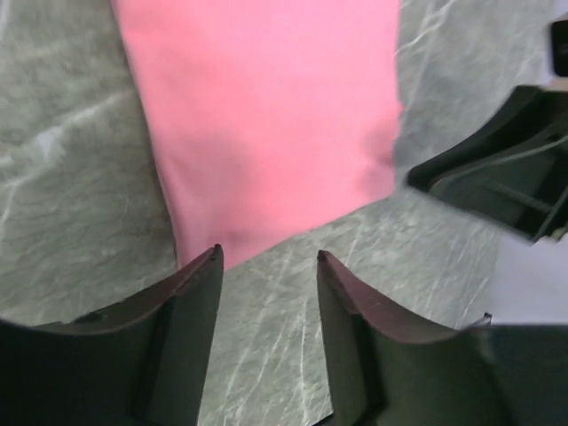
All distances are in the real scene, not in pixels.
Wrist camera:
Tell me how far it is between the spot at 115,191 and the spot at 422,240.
36.2 centimetres
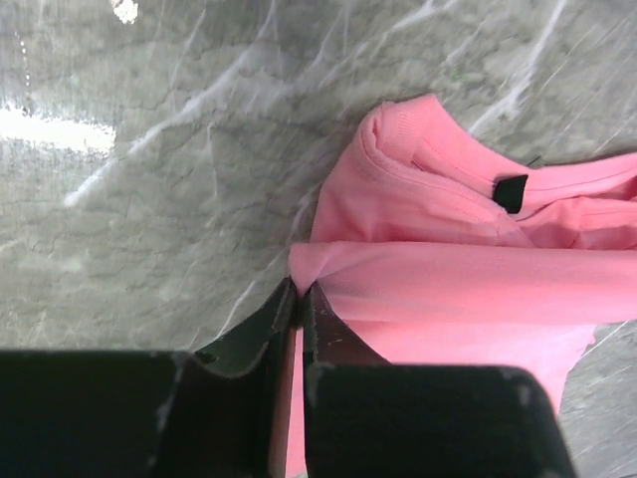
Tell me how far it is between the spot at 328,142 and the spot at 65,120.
8.8 centimetres
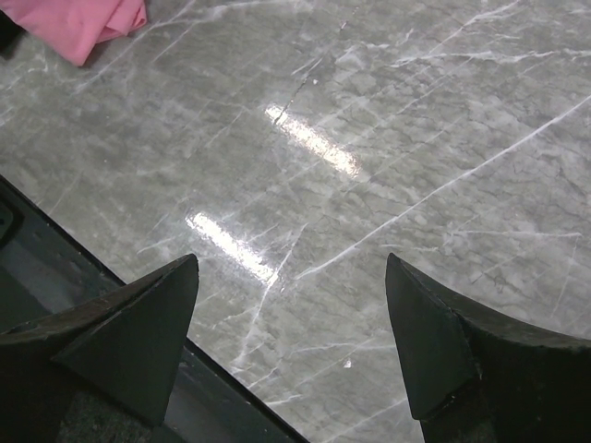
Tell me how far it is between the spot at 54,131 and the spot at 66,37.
9.2 centimetres
